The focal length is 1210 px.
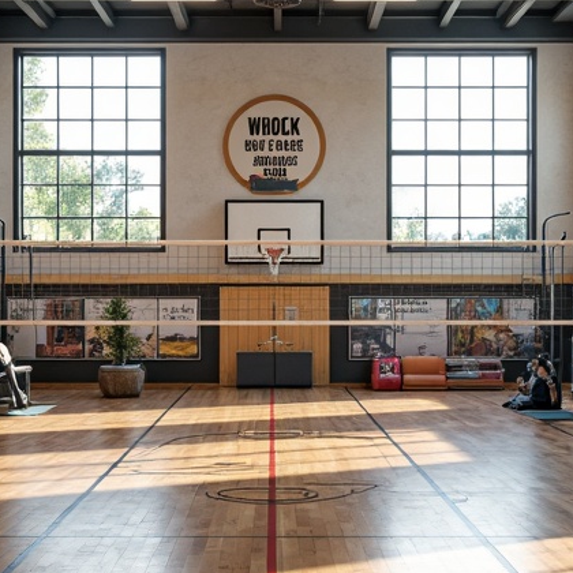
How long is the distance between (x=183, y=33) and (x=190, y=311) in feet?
17.3

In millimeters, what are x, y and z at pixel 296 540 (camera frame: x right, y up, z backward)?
(68, -1744, -8365)

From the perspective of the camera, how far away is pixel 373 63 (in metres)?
23.0

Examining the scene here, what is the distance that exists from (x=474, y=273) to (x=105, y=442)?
34.4 feet

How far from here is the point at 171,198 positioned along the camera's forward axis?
2292cm

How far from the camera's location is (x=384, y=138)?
23.0 m

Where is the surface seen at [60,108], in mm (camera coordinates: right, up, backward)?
(-4321, 3408, -22972)

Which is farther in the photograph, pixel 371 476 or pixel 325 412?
pixel 325 412

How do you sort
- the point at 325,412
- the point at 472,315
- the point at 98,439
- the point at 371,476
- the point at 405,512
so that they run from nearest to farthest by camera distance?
the point at 405,512 → the point at 371,476 → the point at 98,439 → the point at 325,412 → the point at 472,315

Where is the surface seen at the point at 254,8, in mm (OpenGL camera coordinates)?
(-601, 5191, -22453)

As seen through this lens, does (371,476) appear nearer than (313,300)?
Yes

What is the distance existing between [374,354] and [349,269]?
5.50 ft

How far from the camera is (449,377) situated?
73.9 feet

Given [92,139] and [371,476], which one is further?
[92,139]

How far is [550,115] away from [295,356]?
668 centimetres

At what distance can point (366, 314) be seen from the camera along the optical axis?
23.3 metres

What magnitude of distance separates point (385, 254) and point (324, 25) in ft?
14.8

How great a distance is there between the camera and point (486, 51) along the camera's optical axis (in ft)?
76.2

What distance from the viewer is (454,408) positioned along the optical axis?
1885cm

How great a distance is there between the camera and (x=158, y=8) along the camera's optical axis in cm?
2225

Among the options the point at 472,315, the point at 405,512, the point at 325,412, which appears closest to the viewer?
the point at 405,512

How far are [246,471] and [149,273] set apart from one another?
11.3 metres

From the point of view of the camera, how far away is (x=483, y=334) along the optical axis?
2269 cm
